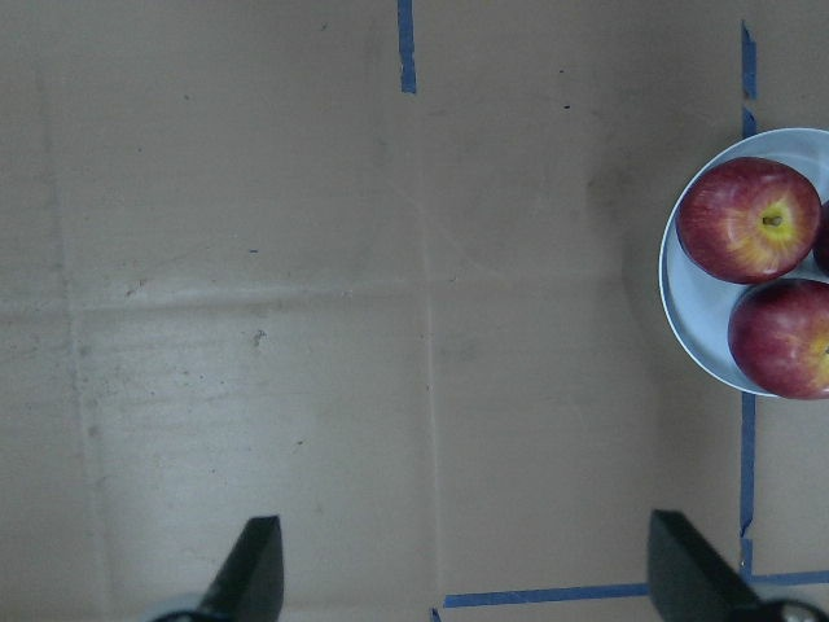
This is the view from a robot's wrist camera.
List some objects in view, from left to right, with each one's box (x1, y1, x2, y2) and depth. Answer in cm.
1. white bowl: [659, 128, 829, 397]; 42.2 cm
2. red apple: [676, 157, 821, 284]; 35.4 cm
3. red apple: [728, 279, 829, 399]; 37.2 cm

